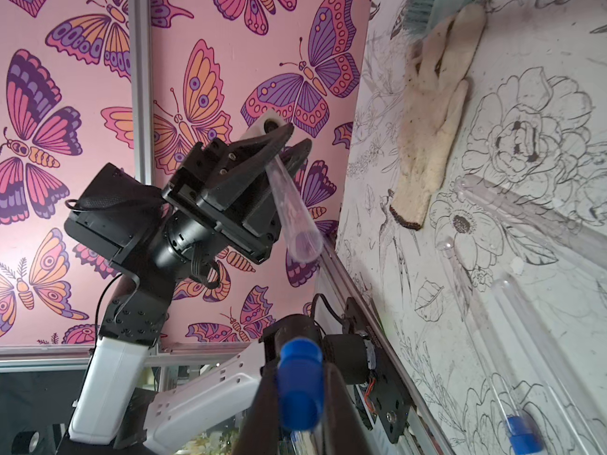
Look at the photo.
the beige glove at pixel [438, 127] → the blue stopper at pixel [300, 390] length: 29.7 cm
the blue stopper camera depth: 8.2 cm
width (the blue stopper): 1.2 cm
